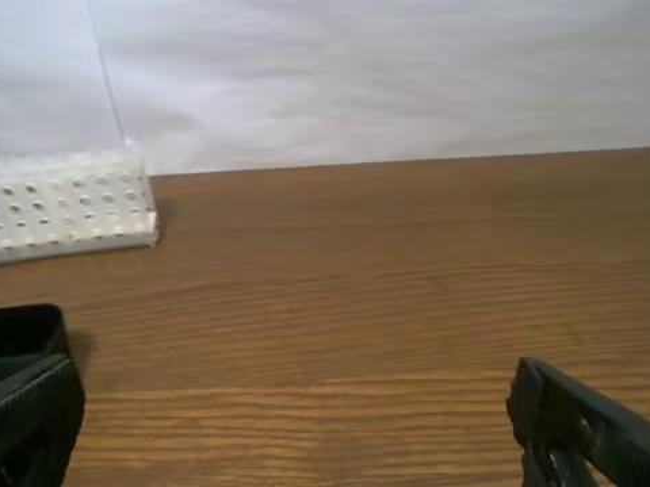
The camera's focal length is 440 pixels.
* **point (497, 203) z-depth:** 0.534 m
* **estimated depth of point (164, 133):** 0.588 m
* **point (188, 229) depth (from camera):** 0.490 m
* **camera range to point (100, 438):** 0.270 m
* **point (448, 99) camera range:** 0.600 m
